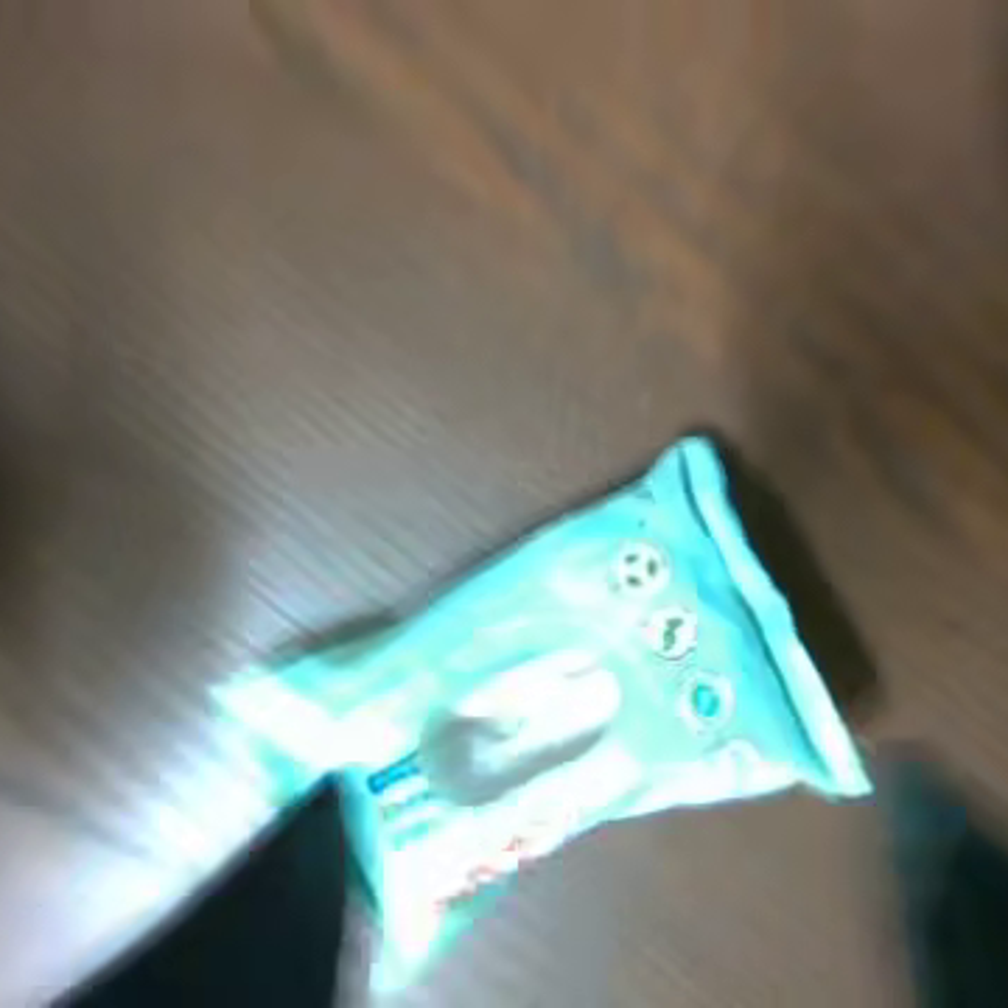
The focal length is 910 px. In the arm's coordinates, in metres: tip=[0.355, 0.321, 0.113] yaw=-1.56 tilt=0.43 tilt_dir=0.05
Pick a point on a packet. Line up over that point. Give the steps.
Packet: pixel (592, 695)
Spot straight below the gripper: (608, 653)
Error right in the image ≈ -0.004 m
Error up in the image ≈ -0.010 m
Image right, in the arm's axes = (cos(yaw), sin(yaw)) = (cos(-1.56), sin(-1.56)) = (0.011, -1.000)
Image up, in the arm's axes = (-sin(yaw), cos(yaw)) = (1.000, 0.011)
Move = error right * image right + error up * image up = -0.004 * (0.011, -1.000) + (-0.010) * (1.000, 0.011) = (-0.010, 0.004) m
Target = tip + move = (0.355, 0.321) + (-0.010, 0.004) = (0.345, 0.325) m
Distance to move = sqrt((-0.010)^2 + 0.004^2) = 0.011 m
Lined up already (within 0.02 m)? 0.011 < 0.02, so yes
